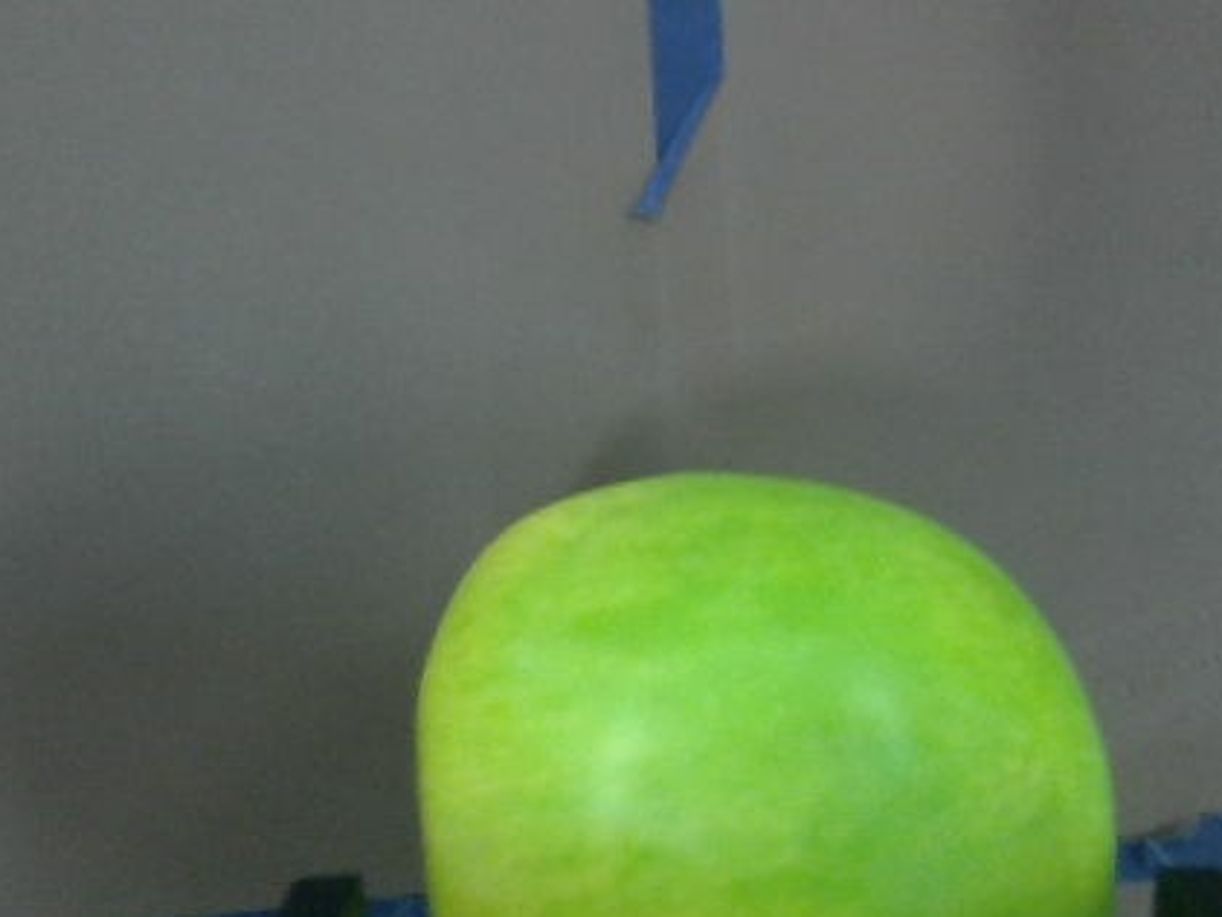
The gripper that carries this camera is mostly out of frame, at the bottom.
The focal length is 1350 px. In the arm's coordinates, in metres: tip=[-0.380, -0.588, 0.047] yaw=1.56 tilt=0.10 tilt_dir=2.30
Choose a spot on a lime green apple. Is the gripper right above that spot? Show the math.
Lime green apple: at (764, 767)
Going straight down, the gripper lands at: (750, 906)
Offset right in the image ≈ 0.001 m
Offset up in the image ≈ 0.020 m
Image right, in the arm's axes = (cos(yaw), sin(yaw)) = (cos(1.56), sin(1.56)) = (0.011, 1.000)
Image up, in the arm's axes = (-sin(yaw), cos(yaw)) = (-1.000, 0.011)
Move = offset right × image right + offset up × image up = 0.001 × (0.011, 1.000) + 0.020 × (-1.000, 0.011) = (-0.020, 0.001) m
New position = tip + move = (-0.380, -0.588) + (-0.020, 0.001) = (-0.400, -0.587) m
Distance to move = √((-0.020)² + 0.001²) = 0.02002 m
Lined up (within 0.02 m)? 0.02002 ≥ 0.02, so no
